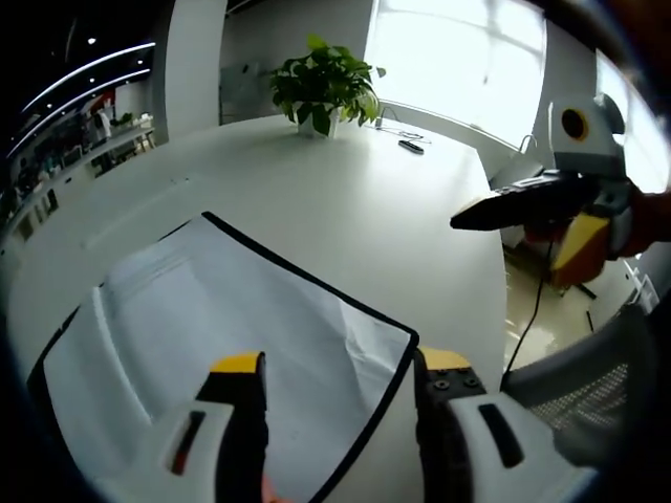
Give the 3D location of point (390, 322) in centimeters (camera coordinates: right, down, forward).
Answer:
(4.6, 6.3, 18.6)

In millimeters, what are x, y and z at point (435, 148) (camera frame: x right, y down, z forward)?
(434, -463, 848)

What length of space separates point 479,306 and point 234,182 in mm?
428

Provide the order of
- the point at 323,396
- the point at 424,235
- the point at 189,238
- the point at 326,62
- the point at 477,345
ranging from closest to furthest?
the point at 323,396 → the point at 477,345 → the point at 189,238 → the point at 424,235 → the point at 326,62

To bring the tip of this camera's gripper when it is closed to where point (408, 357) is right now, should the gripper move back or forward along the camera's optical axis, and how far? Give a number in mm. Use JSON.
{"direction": "forward", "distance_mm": 45}

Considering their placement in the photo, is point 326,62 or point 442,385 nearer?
point 442,385

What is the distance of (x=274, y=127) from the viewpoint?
788 millimetres

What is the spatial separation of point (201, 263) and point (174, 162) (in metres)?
0.47

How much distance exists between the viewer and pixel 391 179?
1.446 feet

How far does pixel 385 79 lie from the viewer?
1.70 metres

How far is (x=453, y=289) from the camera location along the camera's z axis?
8.81 inches

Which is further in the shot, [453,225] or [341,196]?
[341,196]

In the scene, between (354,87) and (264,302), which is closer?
(264,302)

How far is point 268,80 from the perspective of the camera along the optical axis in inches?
82.38

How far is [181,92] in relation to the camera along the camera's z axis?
1.50 metres

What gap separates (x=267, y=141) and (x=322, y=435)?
698 millimetres

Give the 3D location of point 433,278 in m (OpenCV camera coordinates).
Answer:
(0.108, 0.030, 0.235)

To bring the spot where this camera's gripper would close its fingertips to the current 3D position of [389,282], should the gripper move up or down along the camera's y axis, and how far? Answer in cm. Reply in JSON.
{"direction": "up", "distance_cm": 2.7}

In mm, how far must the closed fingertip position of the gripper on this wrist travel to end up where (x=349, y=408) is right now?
45

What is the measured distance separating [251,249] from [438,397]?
22.0cm

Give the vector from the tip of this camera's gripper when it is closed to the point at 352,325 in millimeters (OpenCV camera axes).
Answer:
(7, -1, 51)

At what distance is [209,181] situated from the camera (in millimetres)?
363

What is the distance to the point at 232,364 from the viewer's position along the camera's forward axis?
83mm

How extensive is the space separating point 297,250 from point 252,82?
125.68 inches

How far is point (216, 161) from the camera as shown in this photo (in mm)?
448

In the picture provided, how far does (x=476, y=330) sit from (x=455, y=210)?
0.876 ft

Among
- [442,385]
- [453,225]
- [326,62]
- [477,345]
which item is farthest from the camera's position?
[326,62]
